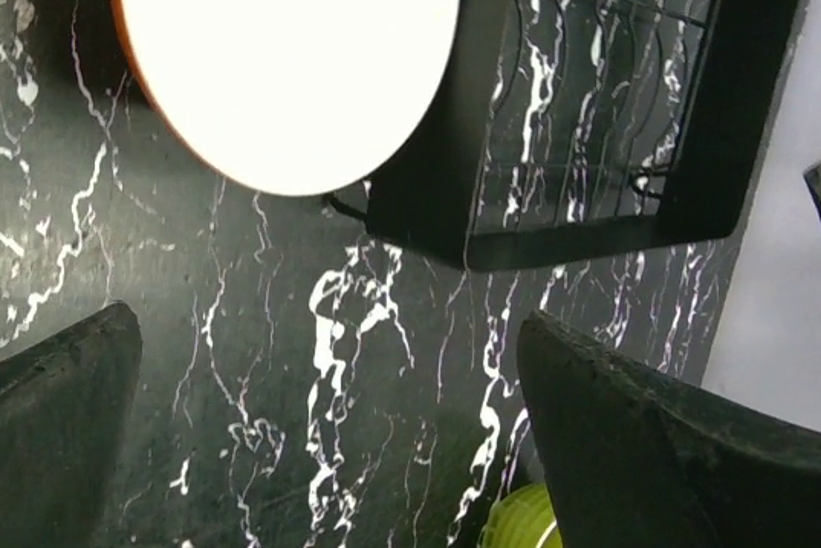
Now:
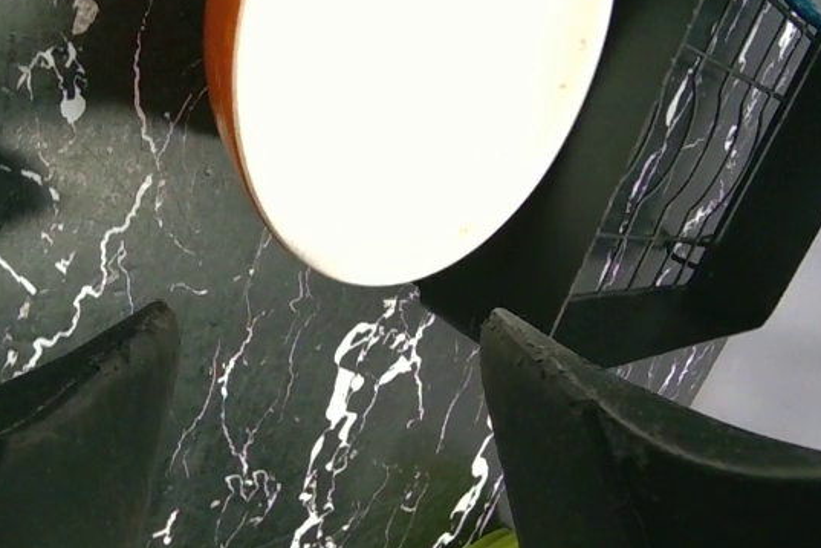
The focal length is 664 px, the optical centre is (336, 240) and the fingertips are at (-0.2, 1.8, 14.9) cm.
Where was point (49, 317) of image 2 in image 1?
[38, 275]
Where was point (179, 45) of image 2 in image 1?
[106, 32]
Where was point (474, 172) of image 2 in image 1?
[372, 94]
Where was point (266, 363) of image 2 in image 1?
[244, 313]
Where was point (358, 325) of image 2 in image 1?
[325, 273]
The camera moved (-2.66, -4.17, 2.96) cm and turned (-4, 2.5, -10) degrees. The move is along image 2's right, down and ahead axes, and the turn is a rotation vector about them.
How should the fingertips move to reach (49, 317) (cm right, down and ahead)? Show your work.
Match in image 1: (38, 275)
Lens distortion: small
Corrected for the turn = (38, 275) rotated by (4, -2.5, 10) degrees = (5, 173)
Parallax in y = 173 - 317 = -144 px
Pixels from centre = 173 - 240 = -67 px
Depth = (focal length · move down - pixels from centre · move ahead) / parallax = (664 · (-4.17) - (-67) · 2.96) / (-144) = (-2768.88 - (-198.32)) / (-144) = -2570.56 / (-144) = 17.9 cm
Right of the camera = (x - centre x) · depth / focal length = (49 - 336) · 17.9 / 664 = -7.7 cm
Down from the camera = (y - centre y) · depth / focal length = (317 - 240) · 17.9 / 664 = 2.1 cm
From the fingertips = (right, down, depth) - fingertips = (-7.7, 2.1, 17.9) - (-0.2, 1.8, 14.9) = (-7.5, 0.3, 3.0) cm
Between the fingers? no
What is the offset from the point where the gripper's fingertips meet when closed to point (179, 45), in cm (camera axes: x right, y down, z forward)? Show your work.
Match in image 1: (106, 32)
Lens distortion: small
Corrected for the turn = (106, 32) rotated by (4, -2.5, 10) degrees = (112, -65)
Parallax in y = -65 - 45 = -110 px
Pixels from centre = -65 - 240 = -305 px
Depth = (focal length · move down - pixels from centre · move ahead) / parallax = (664 · (-4.17) - (-305) · 2.96) / (-110) = (-2768.88 - (-902.8)) / (-110) = -1866.08 / (-110) = 17.0 cm
Right of the camera = (x - centre x) · depth / focal length = (179 - 336) · 17.0 / 664 = -4.0 cm
Down from the camera = (y - centre y) · depth / focal length = (45 - 240) · 17.0 / 664 = -5.0 cm
From the fingertips = (right, down, depth) - fingertips = (-4.0, -5.0, 17.0) - (-0.2, 1.8, 14.9) = (-3.8, -6.8, 2.1) cm
Between the fingers? no
